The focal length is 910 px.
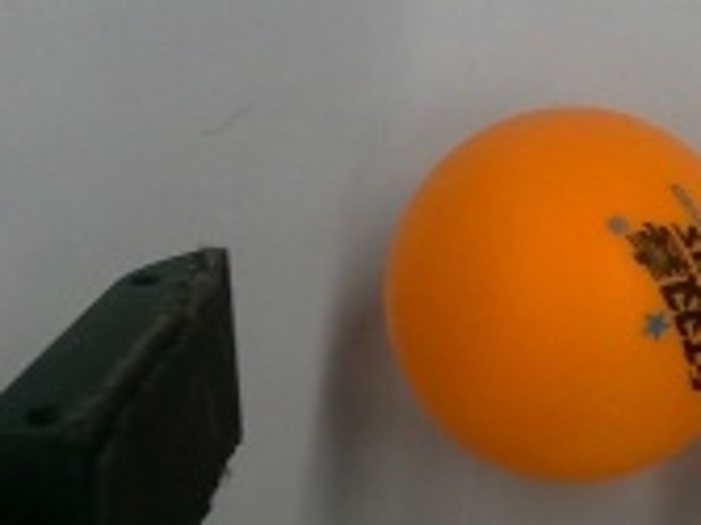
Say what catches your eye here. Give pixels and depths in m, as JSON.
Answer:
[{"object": "orange ball", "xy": [581, 296], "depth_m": 0.080}]

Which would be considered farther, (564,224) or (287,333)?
(287,333)

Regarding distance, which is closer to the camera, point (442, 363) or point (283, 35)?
point (442, 363)

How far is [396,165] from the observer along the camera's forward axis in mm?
127

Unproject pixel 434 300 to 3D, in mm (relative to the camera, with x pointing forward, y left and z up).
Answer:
(87, -8, -4)

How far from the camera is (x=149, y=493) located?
0.07 meters

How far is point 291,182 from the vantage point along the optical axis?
5.12 inches

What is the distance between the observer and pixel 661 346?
0.08 metres

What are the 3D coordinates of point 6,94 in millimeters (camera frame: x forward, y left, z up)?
(142, 50, 25)

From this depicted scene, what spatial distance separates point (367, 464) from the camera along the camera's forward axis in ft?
0.40

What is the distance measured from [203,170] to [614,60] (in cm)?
6.0

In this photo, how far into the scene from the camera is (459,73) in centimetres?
12.6

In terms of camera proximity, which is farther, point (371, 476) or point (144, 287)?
point (371, 476)

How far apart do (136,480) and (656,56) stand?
8.7cm

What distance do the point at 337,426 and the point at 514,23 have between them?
0.06 m

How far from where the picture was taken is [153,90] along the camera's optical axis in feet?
0.45

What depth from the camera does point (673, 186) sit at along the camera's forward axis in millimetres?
83
